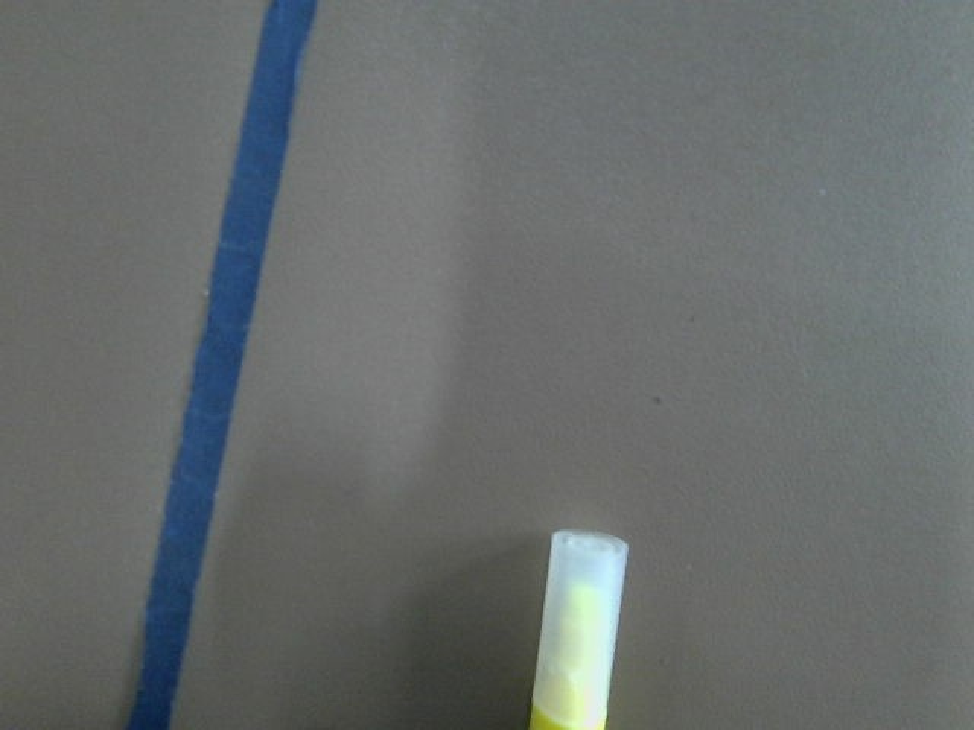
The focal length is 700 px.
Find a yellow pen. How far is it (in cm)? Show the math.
Pixel: (586, 563)
Edges: (542, 628), (615, 637)
Size in pixels = √((615 − 542)² + (637 − 628)²) = 74 px
Physical size ≈ 1.5 cm
Distance = focal length × physical size ÷ size in pixels = 700 × 1.5 ÷ 74 = 14.2 cm
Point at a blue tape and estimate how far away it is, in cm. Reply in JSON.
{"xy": [248, 212], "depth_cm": 14.8}
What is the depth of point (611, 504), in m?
0.153
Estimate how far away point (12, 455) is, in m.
0.151
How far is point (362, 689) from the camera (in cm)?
15.4
